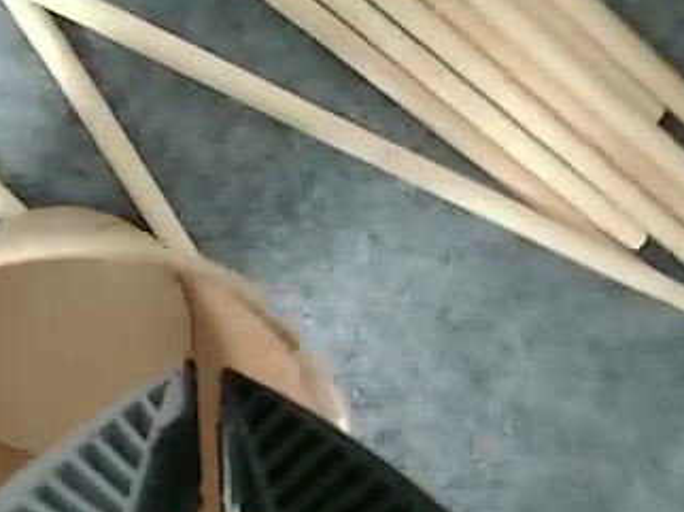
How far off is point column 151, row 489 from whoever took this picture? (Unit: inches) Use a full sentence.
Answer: Point column 151, row 489 sits 4.1 inches from the camera.
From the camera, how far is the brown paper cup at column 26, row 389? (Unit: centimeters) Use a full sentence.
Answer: Along the camera's viewing axis, the brown paper cup at column 26, row 389 is 20.1 centimeters out.
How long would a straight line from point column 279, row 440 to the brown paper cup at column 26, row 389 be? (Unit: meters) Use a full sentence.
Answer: The real-world distance between point column 279, row 440 and the brown paper cup at column 26, row 389 is approximately 0.105 meters.
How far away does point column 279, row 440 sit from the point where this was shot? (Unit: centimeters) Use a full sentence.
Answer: Point column 279, row 440 lies at roughly 11.6 centimeters from the camera.
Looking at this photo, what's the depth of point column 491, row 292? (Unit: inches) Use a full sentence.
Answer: The camera is separated from point column 491, row 292 by 8.4 inches.
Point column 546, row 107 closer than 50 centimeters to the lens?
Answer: yes
